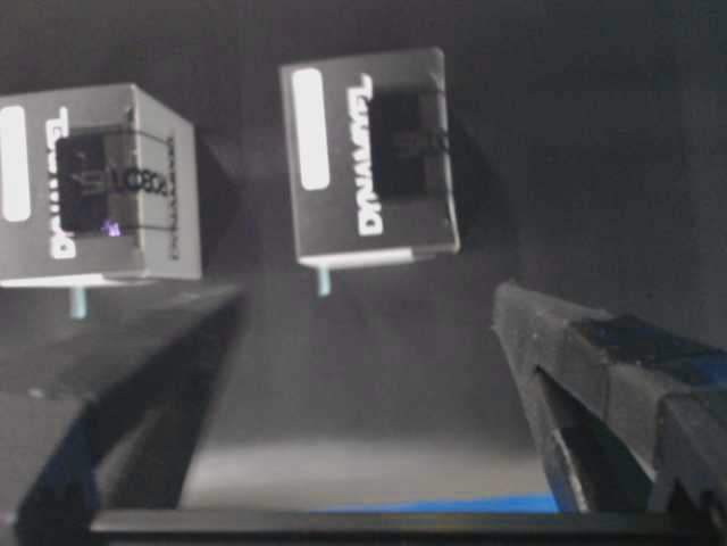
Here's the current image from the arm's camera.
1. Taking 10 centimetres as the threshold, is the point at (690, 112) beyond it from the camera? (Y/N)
Y
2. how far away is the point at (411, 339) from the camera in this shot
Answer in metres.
About 0.262 metres.
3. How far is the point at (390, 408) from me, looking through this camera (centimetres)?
About 26.2 centimetres from the camera.
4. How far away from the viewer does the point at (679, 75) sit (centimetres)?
Depth: 25.2 centimetres.
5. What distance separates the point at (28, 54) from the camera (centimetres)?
Maybe 28.2 centimetres.
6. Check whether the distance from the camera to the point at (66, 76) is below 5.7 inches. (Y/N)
N
